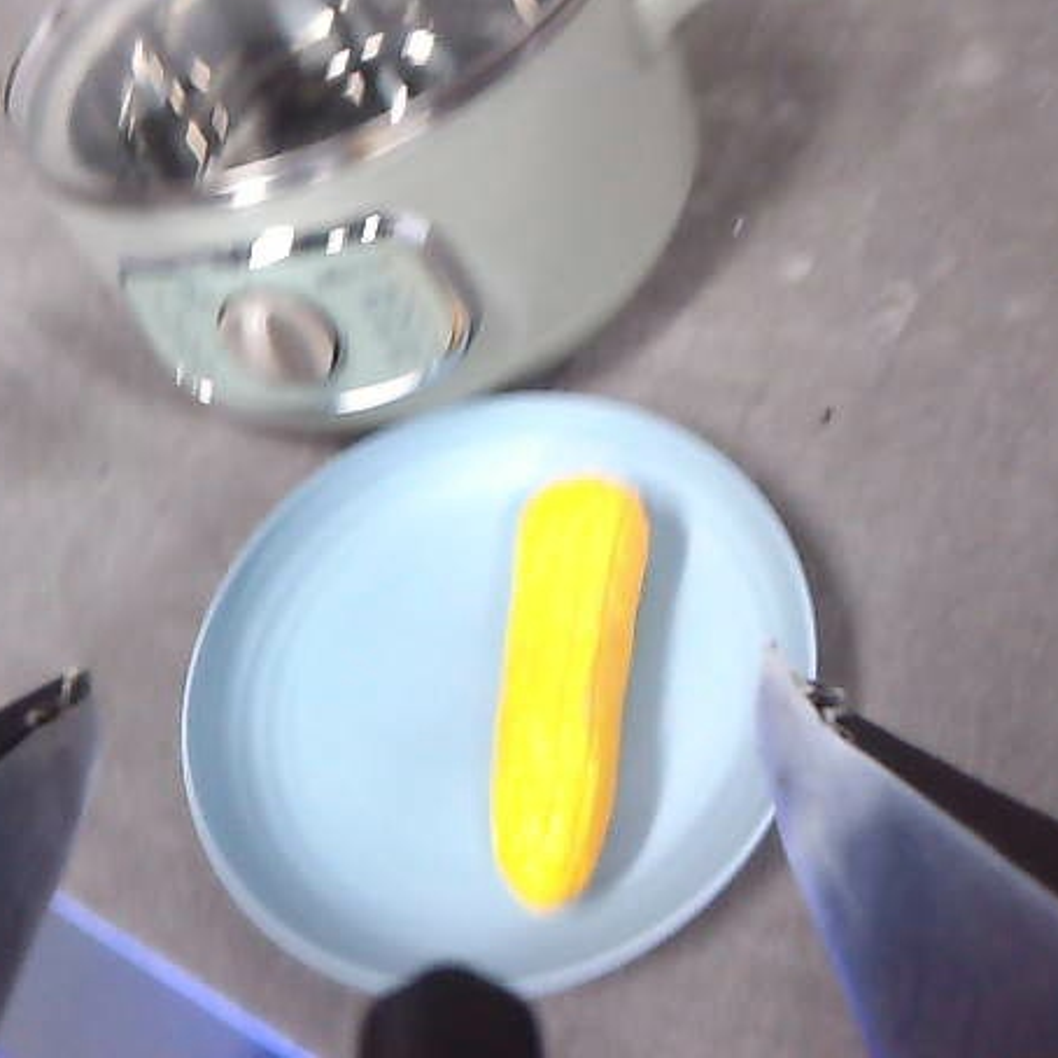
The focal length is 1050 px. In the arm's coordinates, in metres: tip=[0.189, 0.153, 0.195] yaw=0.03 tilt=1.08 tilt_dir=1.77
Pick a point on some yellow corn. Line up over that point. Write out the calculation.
Yellow corn: at (583, 532)
Spot straight below the gripper: (638, 1036)
Offset right in the image ≈ 0.005 m (as if seen from straight overhead; perspective puts the point's pixel left of the landing spot)
Offset up in the image ≈ 0.129 m
Image right, in the arm's axes = (cos(yaw), sin(yaw)) = (cos(0.03), sin(0.03)) = (1.000, 0.030)
Image up, in the arm's axes = (-sin(yaw), cos(yaw)) = (-0.030, 1.000)
Move = offset right × image right + offset up × image up = 0.005 × (1.000, 0.030) + 0.129 × (-0.030, 1.000) = (0.001, 0.129) m
Goal = tip + move = (0.189, 0.153) + (0.001, 0.129) = (0.190, 0.282) m
Distance to move = √(0.001² + 0.129²) = 0.129 m
Lined up to begin with (within 0.02 m)? 0.129 ≥ 0.02, so no
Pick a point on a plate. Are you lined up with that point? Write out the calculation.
Plate: at (346, 674)
Spot straight below the gripper: (638, 1036)
Offset right in the image ≈ -0.086 m
Offset up in the image ≈ 0.115 m
Image right, in the arm's axes = (cos(yaw), sin(yaw)) = (cos(0.03), sin(0.03)) = (1.000, 0.030)
Image up, in the arm's axes = (-sin(yaw), cos(yaw)) = (-0.030, 1.000)
Move = offset right × image right + offset up × image up = -0.086 × (1.000, 0.030) + 0.115 × (-0.030, 1.000) = (-0.089, 0.112) m
Goal = tip + move = (0.189, 0.153) + (-0.089, 0.112) = (0.100, 0.265) m
Distance to move = √((-0.089)² + 0.112²) = 0.143 m
Lined up (within 0.02 m)? 0.143 ≥ 0.02, so no
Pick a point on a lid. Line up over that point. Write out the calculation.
Lid: at (199, 68)
Spot straight below the gripper: (638, 1036)
Offset right in the image ≈ -0.134 m
Offset up in the image ≈ 0.367 m
Image right, in the arm's axes = (cos(yaw), sin(yaw)) = (cos(0.03), sin(0.03)) = (1.000, 0.030)
Image up, in the arm's axes = (-sin(yaw), cos(yaw)) = (-0.030, 1.000)
Move = offset right × image right + offset up × image up = -0.134 × (1.000, 0.030) + 0.367 × (-0.030, 1.000) = (-0.145, 0.363) m
Goal = tip + move = (0.189, 0.153) + (-0.145, 0.363) = (0.044, 0.516) m
Distance to move = √((-0.145)² + 0.363²) = 0.391 m
Lined up to begin with (within 0.02 m)? 0.391 ≥ 0.02, so no
